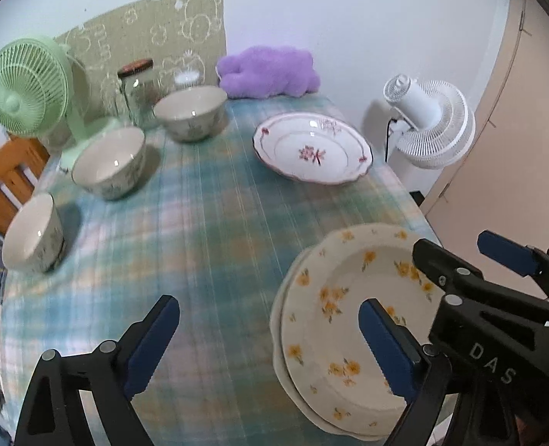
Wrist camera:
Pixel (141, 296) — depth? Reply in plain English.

The estimated depth of pixel (141, 296) from the camera is 22.0cm.

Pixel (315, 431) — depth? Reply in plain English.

The estimated depth of pixel (315, 431) from the camera is 15.0cm.

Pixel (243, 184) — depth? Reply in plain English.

The estimated depth of pixel (243, 184) from the camera is 31.5cm.

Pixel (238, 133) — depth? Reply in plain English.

The estimated depth of pixel (238, 133) from the camera is 38.7cm.

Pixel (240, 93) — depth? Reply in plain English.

The estimated depth of pixel (240, 93) from the camera is 44.6cm.

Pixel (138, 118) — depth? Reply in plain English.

The estimated depth of pixel (138, 118) from the camera is 37.4cm.

